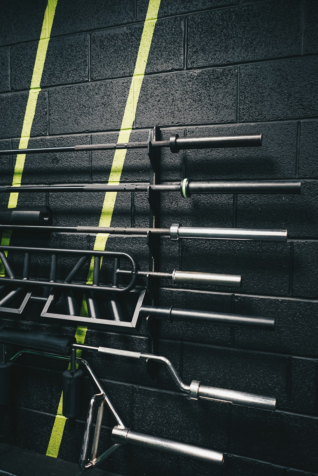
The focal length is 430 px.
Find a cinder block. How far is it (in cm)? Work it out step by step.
Pixel: (245, 157)
Endpoints: (187, 160), (295, 148)
Span in pixels = sqrt((295 - 187)^2 + (160 - 148)^2) = 109 px
Real span: about 39.0 cm
Depth = focal length * real span / span in pixels = 430 * 39.0 / 109 = 153.9 cm
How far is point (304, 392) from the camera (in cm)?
147.8
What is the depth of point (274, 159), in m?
1.50
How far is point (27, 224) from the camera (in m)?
1.73
